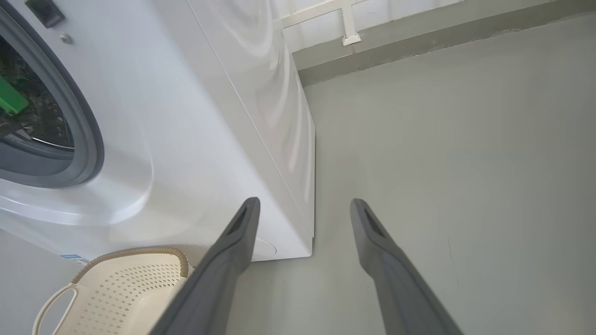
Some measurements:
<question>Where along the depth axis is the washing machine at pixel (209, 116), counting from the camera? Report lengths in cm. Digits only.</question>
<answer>20.3</answer>
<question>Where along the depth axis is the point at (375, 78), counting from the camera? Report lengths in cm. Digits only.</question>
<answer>80.0</answer>
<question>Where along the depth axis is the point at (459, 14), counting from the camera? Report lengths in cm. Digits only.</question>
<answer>76.3</answer>
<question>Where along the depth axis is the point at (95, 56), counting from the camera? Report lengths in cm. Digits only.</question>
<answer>18.3</answer>
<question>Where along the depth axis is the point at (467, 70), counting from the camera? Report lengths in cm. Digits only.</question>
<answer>65.8</answer>
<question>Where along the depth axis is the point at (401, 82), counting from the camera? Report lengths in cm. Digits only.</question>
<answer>73.3</answer>
